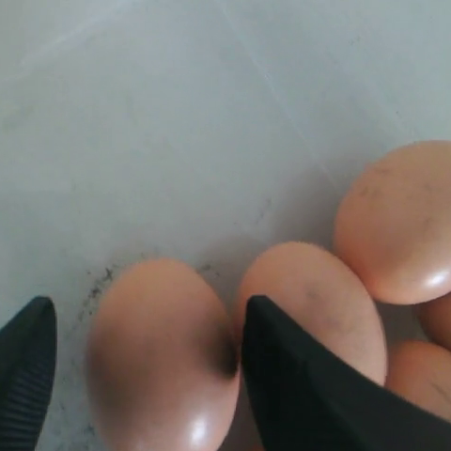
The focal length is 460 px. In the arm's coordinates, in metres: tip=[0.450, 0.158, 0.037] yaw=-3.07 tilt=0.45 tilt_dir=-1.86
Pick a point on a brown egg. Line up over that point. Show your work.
Brown egg: at (163, 366)
Going straight down, the gripper lands at: (155, 328)
Gap right in the image ≈ 0.000 m
Gap up in the image ≈ -0.007 m
Image right, in the arm's axes = (cos(yaw), sin(yaw)) = (cos(-3.07), sin(-3.07)) = (-0.997, -0.072)
Image up, in the arm's axes = (-sin(yaw), cos(yaw)) = (0.072, -0.997)
Move = gap right · image right + gap up · image up = 0.000 · (-0.997, -0.072) + (-0.007) · (0.072, -0.997) = (-0.001, 0.007) m
New position = tip + move = (0.450, 0.158) + (-0.001, 0.007) = (0.449, 0.165) m
Distance to move = √((-0.001)² + 0.007²) = 0.007 m
Lined up before the move (within 0.02 m)? 0.007 < 0.02, so yes
